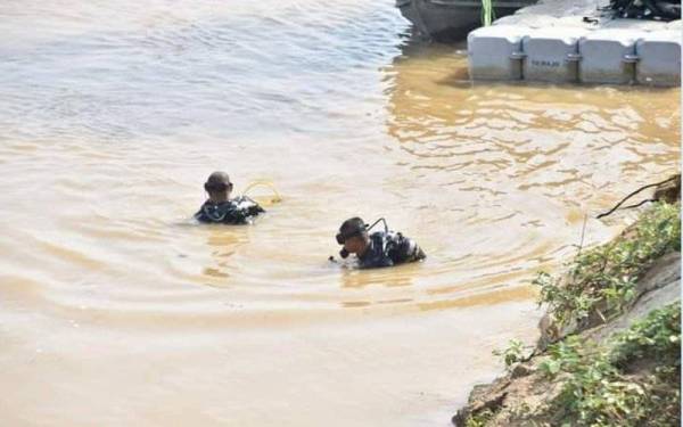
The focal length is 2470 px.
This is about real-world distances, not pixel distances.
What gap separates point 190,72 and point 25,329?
1769 cm

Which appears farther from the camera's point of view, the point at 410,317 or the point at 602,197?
the point at 602,197

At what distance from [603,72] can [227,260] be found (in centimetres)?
1217

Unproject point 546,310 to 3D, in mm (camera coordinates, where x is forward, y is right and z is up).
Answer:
(13680, 1136, -535)

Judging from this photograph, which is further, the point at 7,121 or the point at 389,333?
the point at 7,121

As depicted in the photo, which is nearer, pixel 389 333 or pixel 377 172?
pixel 389 333

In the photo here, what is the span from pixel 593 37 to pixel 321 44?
675 centimetres

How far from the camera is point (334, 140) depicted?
25.0 metres

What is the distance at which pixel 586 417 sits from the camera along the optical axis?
27.7ft

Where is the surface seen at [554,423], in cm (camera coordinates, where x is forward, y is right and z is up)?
(884, 76, -75)

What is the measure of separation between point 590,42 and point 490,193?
331 inches

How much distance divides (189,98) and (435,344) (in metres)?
15.5

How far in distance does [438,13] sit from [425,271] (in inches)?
797

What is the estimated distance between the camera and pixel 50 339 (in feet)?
46.3

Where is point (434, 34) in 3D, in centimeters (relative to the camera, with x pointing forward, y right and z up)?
(3650, 137, 264)

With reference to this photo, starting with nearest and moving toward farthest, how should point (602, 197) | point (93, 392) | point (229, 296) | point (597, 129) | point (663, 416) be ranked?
point (663, 416) < point (93, 392) < point (229, 296) < point (602, 197) < point (597, 129)

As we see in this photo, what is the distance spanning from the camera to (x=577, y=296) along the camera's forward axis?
37.2ft

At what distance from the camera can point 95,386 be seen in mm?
12687

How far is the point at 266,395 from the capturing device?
12273 millimetres

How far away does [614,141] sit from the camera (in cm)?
2427

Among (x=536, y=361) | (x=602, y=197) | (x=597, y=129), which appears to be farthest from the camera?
(x=597, y=129)

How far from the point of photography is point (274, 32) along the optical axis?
37.1 meters

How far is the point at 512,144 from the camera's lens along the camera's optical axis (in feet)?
79.9
